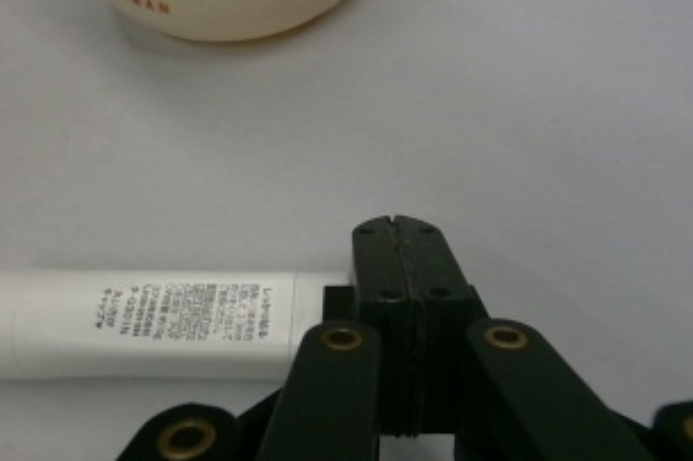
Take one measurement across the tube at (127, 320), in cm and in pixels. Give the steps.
True size ≈ 2.3 cm
Edges: (127, 376), (128, 271)
Size in pixels = √((128 - 127)² + (376 - 271)²) = 105 px
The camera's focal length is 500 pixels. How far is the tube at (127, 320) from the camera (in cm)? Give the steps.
Depth = focal length × true size / size in pixels = 500 × 2.3 / 105 = 11.0 cm
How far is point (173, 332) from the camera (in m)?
0.106
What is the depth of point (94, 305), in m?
0.109
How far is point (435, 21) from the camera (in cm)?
16.8
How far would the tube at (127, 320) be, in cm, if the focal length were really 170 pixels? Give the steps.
Depth = focal length × true size / size in pixels = 170 × 2.3 / 105 = 3.7 cm
